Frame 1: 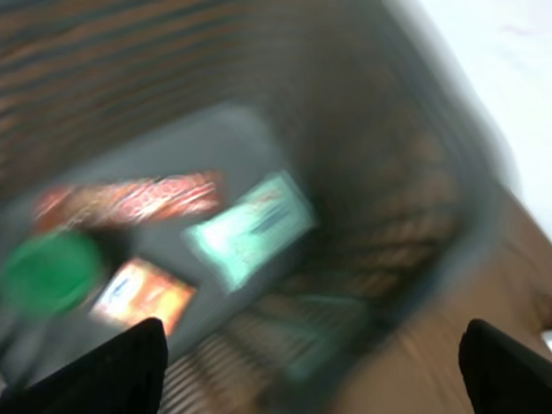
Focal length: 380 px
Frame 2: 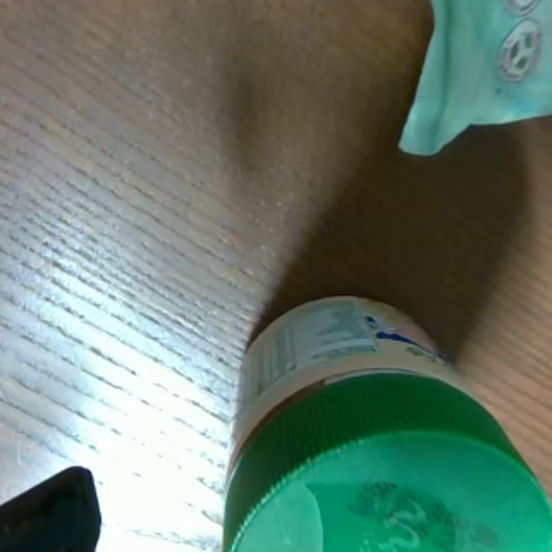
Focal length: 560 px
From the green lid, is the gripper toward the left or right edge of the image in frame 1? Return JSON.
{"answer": "right"}
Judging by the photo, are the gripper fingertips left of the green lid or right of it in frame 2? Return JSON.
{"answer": "left"}
